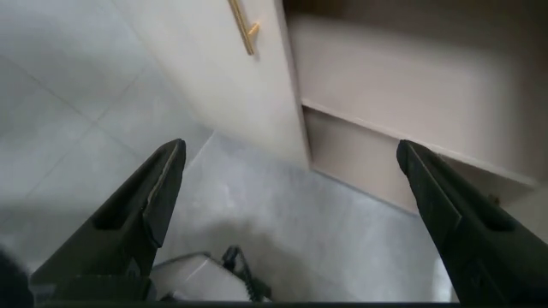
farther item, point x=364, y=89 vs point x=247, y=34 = point x=364, y=89
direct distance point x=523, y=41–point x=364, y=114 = 28 centimeters
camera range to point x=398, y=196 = 72 centimeters
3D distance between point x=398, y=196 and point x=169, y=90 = 70 centimeters
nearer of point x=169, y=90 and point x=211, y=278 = point x=211, y=278
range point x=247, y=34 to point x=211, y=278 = 59 centimeters
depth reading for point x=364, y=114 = 51 centimeters
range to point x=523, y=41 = 46 centimeters
